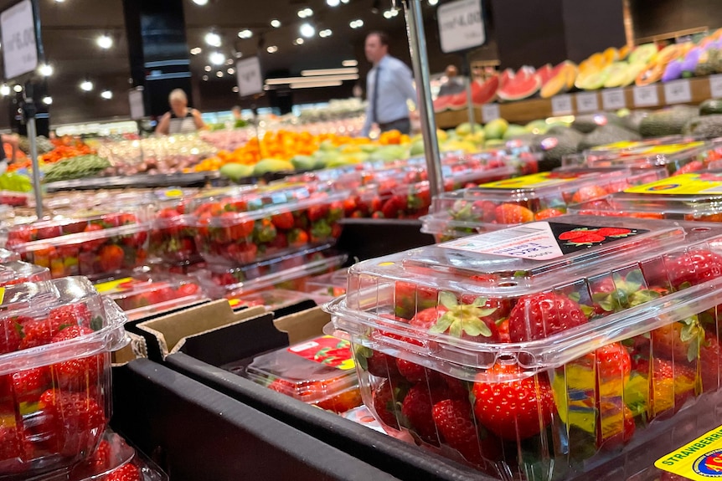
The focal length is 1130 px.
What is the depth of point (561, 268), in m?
0.87
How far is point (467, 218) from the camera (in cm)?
130.9
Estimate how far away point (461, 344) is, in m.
0.83
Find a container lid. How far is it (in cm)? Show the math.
Pixel: (307, 369)
Endpoints: (245, 373), (354, 366)
Apparent size = sqrt((354 - 245)^2 + (373 - 366)^2) = 109 px
Real size ≈ 10.5 cm
Distance = focal length * real size / apparent size = 1130 * 10.5 / 109 = 108.9 cm
